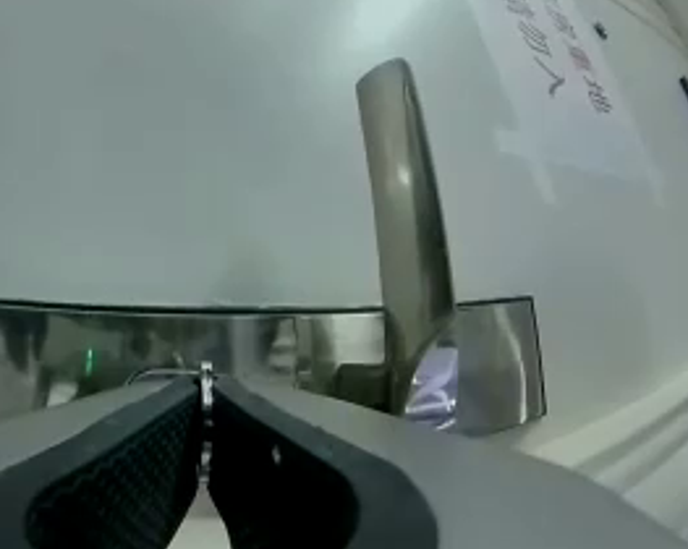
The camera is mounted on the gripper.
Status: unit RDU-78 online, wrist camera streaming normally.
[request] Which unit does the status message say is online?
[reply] RDU-78
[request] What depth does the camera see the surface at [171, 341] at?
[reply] 0.144 m
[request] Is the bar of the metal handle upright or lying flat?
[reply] Upright, tilted slightly
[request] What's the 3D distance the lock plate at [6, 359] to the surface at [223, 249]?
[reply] 0.100 m
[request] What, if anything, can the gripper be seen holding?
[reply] Nothing clearly visible in its grip
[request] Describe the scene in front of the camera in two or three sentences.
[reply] A smooth, pale surface that looks like a door fills most of the view, with a shiny metal handle and a long metal plate mounted on it. A sheet of white paper with dark writing is stuck on at the upper right. Part of a grey and black gripper shows along the bottom edge.
